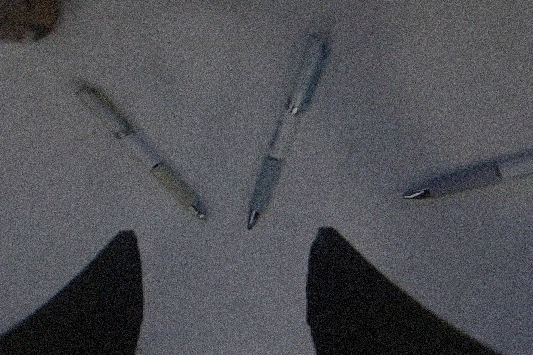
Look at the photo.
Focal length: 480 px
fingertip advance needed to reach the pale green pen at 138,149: 224 millimetres
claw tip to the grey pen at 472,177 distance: 224 millimetres
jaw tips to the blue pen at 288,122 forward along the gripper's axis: 196 millimetres
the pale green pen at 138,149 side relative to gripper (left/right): Left
